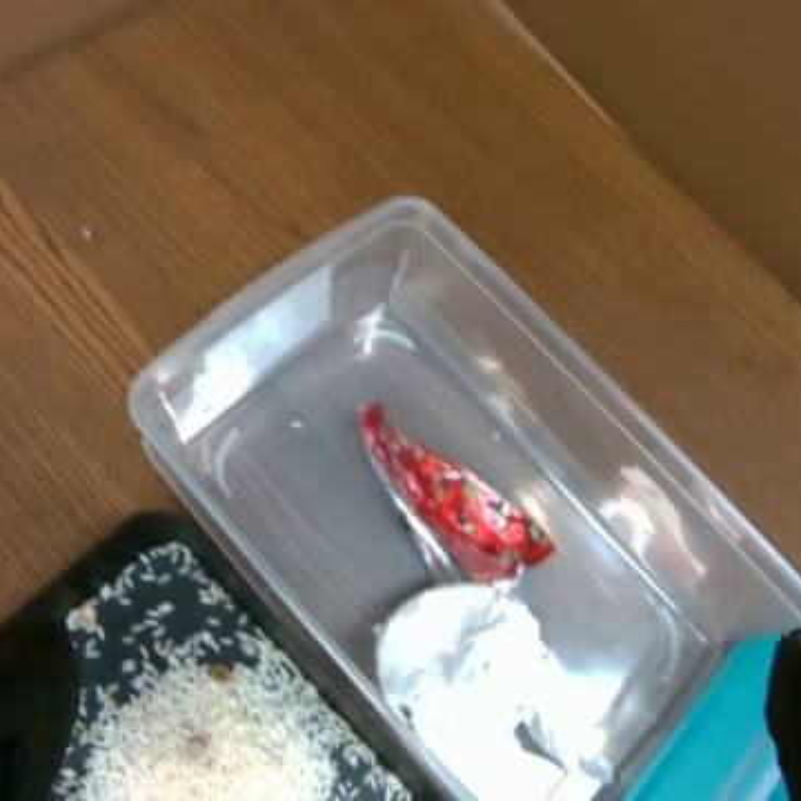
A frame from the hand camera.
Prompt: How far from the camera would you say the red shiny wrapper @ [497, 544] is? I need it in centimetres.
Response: 40.1 centimetres from the camera.

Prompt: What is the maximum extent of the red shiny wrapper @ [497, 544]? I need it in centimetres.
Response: That's around 11.6 centimetres.

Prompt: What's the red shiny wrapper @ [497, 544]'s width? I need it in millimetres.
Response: 39 millimetres

